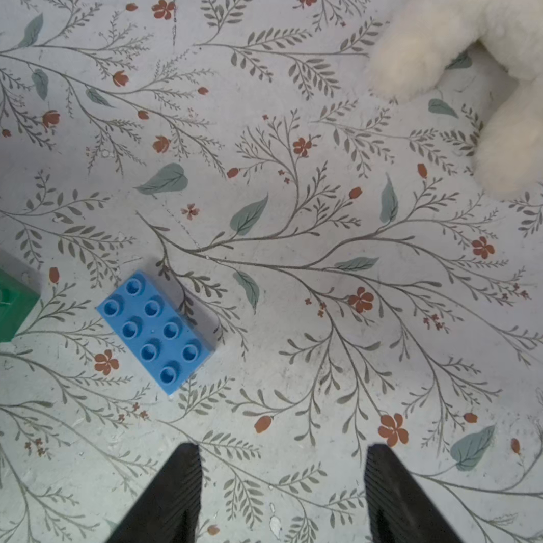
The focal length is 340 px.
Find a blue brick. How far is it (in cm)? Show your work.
Pixel: (168, 347)
Endpoints: (116, 290), (191, 373)
Apparent size = sqrt((191 - 116)^2 + (373 - 290)^2) = 112 px
Real size ≈ 6.4 cm
Depth = focal length * real size / apparent size = 340 * 6.4 / 112 = 19.4 cm
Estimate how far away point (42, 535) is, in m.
0.195
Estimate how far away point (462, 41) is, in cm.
20.7
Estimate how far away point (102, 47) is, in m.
0.248
